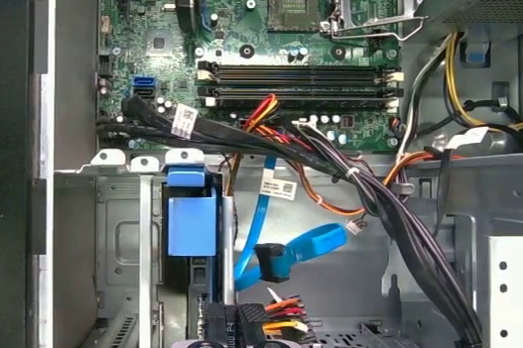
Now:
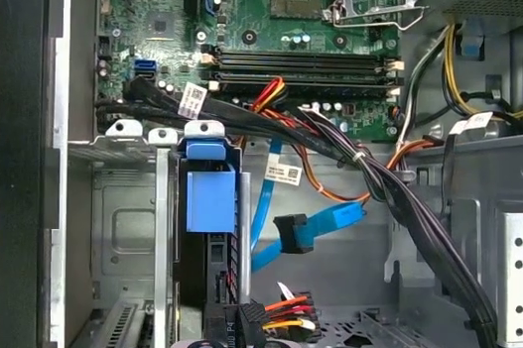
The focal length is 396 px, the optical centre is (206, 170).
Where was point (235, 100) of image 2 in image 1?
[232, 115]
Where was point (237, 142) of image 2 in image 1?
[231, 159]
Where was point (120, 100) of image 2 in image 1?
[120, 118]
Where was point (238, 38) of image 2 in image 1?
[236, 52]
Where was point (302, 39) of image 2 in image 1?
[299, 51]
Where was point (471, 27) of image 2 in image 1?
[476, 33]
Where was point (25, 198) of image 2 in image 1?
[13, 227]
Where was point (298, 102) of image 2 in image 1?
[296, 115]
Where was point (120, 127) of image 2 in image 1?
[104, 156]
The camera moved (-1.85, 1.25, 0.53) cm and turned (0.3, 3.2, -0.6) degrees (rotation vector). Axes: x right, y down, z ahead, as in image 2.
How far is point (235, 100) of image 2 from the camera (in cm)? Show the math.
In image 1: (232, 115)
Lens distortion: small
Corrected for the turn = (232, 115) rotated by (-0.3, -3.2, 0.6) degrees = (210, 117)
Shift in x = 210 − 235 = -25 px
Pixels from centre = 210 − 206 = 4 px
Depth = (focal length × move right − pixels from centre × move ahead) ÷ shift = (396 × (-1.85) − 4 × 0.53) ÷ (-25) = (-732.6 − 2.12) ÷ (-25) = -734.72 ÷ (-25) = 29.4 cm
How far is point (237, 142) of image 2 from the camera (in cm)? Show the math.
In image 1: (231, 159)
Lens distortion: small
Corrected for the turn = (231, 159) rotated by (-0.3, -3.2, 0.6) degrees = (209, 161)
Shift in x = 209 − 237 = -28 px
Pixels from centre = 209 − 206 = 3 px
Depth = (focal length × move right − pixels from centre × move ahead) ÷ shift = (396 × (-1.85) − 3 × 0.53) ÷ (-28) = (-732.6 − 1.59) ÷ (-28) = -734.19 ÷ (-28) = 26.2 cm
